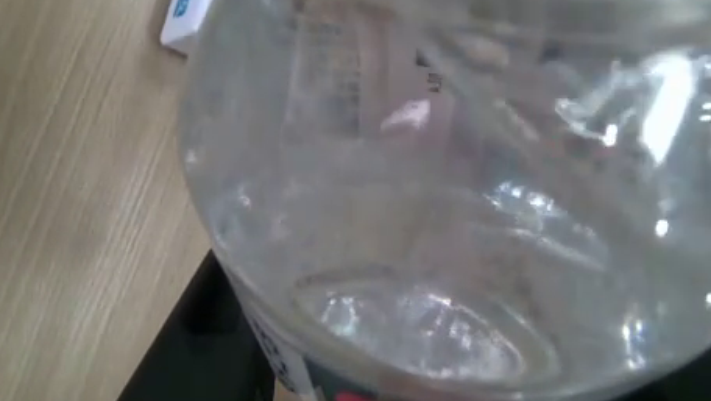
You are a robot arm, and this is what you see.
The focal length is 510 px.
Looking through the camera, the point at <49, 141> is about 12 inches away.
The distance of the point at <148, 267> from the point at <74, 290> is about 2 inches.
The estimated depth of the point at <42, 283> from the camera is 12 inches.
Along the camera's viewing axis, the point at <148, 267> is 14 inches out.
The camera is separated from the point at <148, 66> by 13 inches.
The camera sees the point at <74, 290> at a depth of 13 inches.
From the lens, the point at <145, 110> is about 13 inches away.
